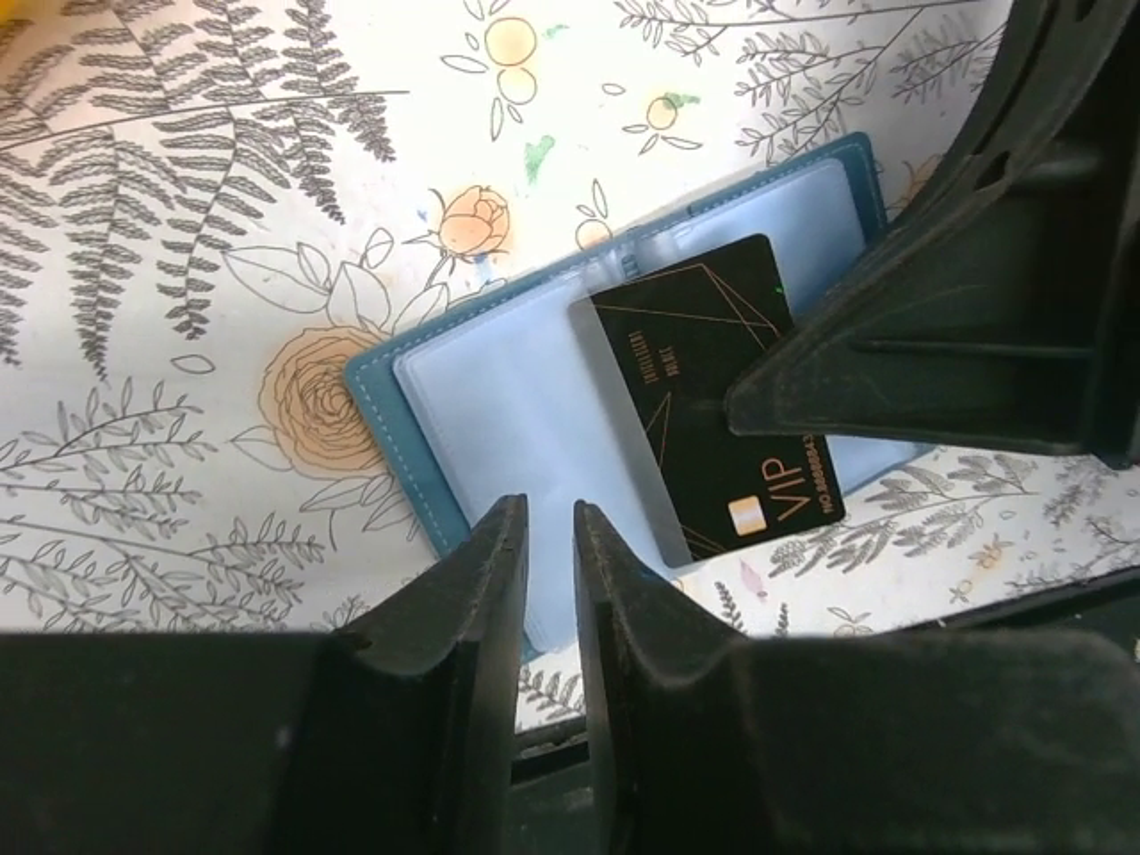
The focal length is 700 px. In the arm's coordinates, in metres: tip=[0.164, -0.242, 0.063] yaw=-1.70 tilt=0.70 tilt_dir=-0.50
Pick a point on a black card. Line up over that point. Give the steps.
Black card: at (695, 321)
Spot straight below the gripper: (499, 460)
Error right in the image ~ 0.048 m
Error up in the image ~ 0.039 m
Image right, in the arm's axes = (cos(yaw), sin(yaw)) = (cos(-1.70), sin(-1.70)) = (-0.129, -0.992)
Image up, in the arm's axes = (-sin(yaw), cos(yaw)) = (0.992, -0.129)
Move = error right * image right + error up * image up = 0.048 * (-0.129, -0.992) + 0.039 * (0.992, -0.129) = (0.032, -0.053) m
Goal = tip + move = (0.164, -0.242) + (0.032, -0.053) = (0.196, -0.295) m
Length of the move = sqrt(0.032**2 + (-0.053)**2) = 0.062 m
Lined up before moving (within 0.02 m)? 0.062 >= 0.02, so no
